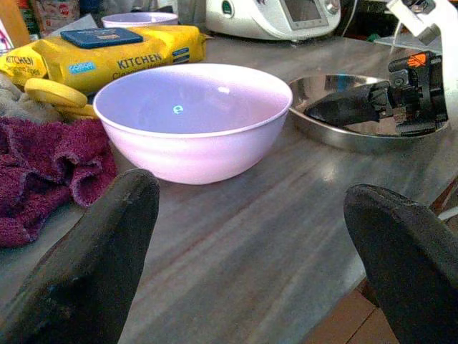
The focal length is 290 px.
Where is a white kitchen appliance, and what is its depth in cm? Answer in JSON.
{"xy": [262, 19], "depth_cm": 54.9}
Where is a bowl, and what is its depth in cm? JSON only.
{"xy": [193, 123], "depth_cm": 25.2}
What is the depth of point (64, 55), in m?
0.31
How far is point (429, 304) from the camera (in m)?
0.06
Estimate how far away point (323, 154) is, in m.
0.25
